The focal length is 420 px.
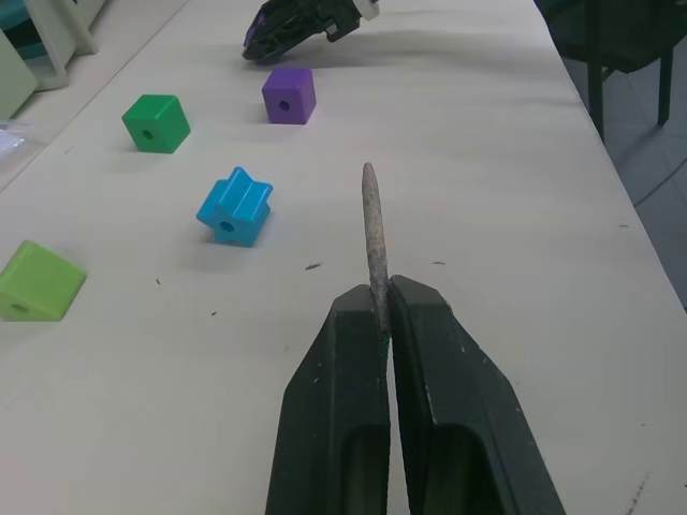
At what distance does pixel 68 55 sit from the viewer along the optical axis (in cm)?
33.8

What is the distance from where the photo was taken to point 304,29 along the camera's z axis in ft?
0.952

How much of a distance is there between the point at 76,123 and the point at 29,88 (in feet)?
0.226

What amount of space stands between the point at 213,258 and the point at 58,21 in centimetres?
28.2

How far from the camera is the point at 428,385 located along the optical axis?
62 millimetres

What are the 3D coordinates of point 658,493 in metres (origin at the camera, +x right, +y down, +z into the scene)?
(0.090, 0.067, 0.118)

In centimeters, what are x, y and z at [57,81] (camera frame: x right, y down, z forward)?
(-23.0, -14.3, 33.3)

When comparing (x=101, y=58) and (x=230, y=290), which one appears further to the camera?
(x=101, y=58)

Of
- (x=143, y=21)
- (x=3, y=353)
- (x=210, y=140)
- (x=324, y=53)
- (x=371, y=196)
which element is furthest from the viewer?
(x=143, y=21)

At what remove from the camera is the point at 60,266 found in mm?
189

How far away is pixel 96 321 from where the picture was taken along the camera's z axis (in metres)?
0.182

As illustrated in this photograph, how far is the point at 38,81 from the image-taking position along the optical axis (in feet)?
1.090

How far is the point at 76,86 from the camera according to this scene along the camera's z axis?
34.0 cm

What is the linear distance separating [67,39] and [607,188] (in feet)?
1.332

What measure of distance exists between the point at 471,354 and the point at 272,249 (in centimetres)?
14.1

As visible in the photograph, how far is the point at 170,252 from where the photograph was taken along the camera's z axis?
0.203 metres

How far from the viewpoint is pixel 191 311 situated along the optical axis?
0.585 ft

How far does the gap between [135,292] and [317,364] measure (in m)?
0.152

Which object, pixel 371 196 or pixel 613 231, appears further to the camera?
pixel 613 231

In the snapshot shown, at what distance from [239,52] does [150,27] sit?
0.128 m

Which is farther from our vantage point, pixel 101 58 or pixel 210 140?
pixel 101 58

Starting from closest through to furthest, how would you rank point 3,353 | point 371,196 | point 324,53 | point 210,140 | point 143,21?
1. point 371,196
2. point 3,353
3. point 210,140
4. point 324,53
5. point 143,21

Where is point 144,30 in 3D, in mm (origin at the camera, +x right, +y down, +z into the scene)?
(-191, -219, 400)
